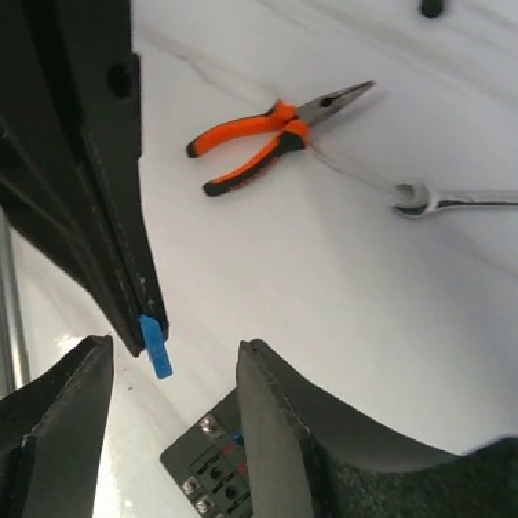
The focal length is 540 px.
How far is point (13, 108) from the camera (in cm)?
14.1
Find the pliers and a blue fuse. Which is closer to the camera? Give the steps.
Pliers: at (295, 121), depth ≈ 43.7 cm
Blue fuse: at (150, 331), depth ≈ 16.6 cm
Comparison: 16.6 < 43.7
Closer to the camera: blue fuse
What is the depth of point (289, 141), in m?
0.434
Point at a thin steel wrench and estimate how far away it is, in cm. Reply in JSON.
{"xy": [420, 200], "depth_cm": 40.2}
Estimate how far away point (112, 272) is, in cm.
16.2
